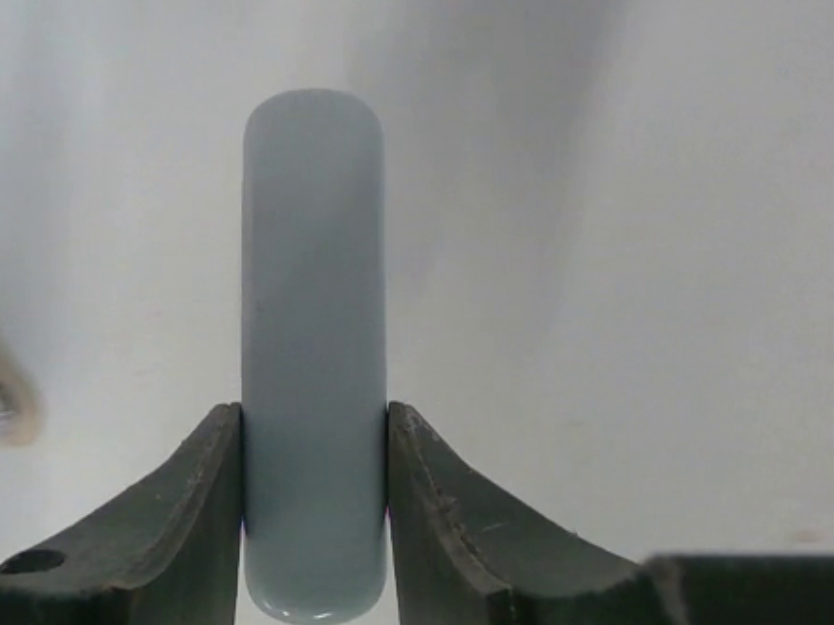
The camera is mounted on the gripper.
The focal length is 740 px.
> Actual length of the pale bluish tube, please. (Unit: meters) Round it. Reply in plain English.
It measures roughly 0.10 m.
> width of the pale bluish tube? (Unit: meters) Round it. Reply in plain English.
Around 0.03 m across.
